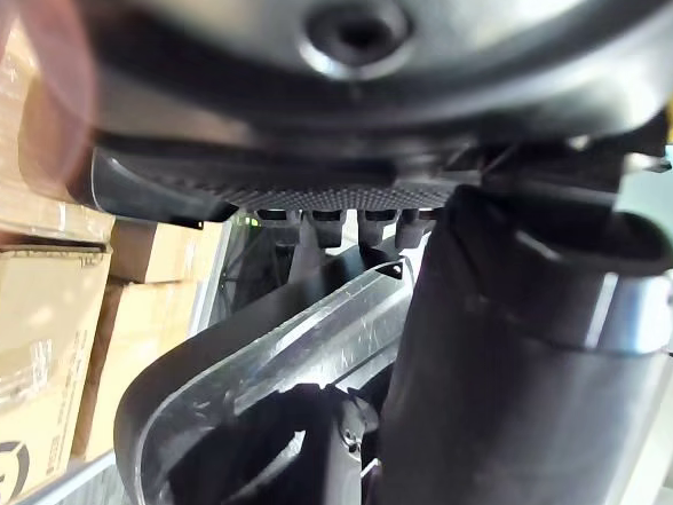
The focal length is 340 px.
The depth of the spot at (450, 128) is 4.8 centimeters.
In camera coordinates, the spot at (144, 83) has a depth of 4.6 centimeters.
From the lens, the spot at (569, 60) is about 3.9 centimeters away.
